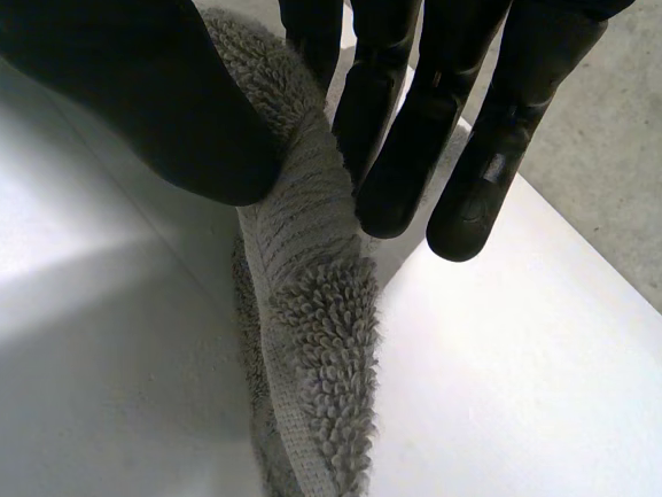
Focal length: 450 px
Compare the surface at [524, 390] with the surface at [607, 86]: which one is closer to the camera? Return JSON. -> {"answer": "surface at [524, 390]"}
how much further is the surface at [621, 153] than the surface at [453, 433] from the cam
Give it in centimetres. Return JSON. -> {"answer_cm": 24.0}
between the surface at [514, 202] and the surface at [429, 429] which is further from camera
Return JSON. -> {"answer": "surface at [514, 202]"}
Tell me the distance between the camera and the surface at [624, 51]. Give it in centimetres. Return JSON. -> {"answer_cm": 52.4}
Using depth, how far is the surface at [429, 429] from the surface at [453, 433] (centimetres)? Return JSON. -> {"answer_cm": 2.1}
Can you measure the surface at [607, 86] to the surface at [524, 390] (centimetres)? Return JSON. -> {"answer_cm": 39.0}
